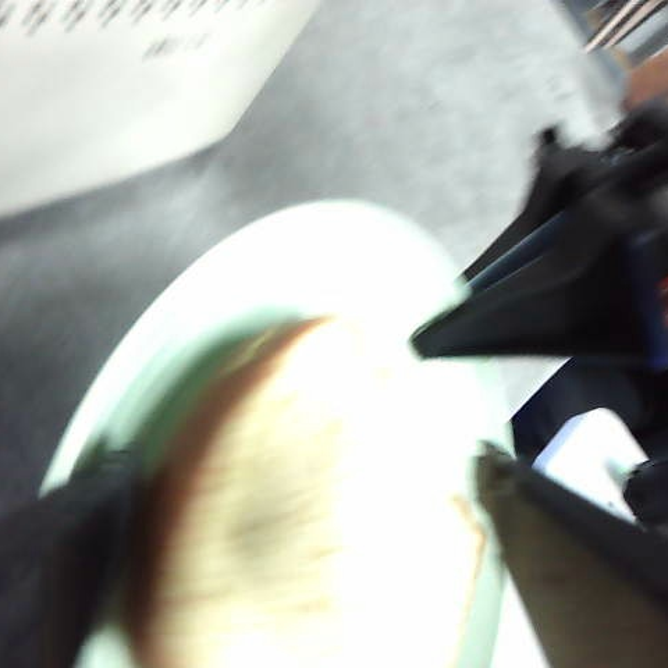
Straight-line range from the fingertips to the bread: 0.015m.
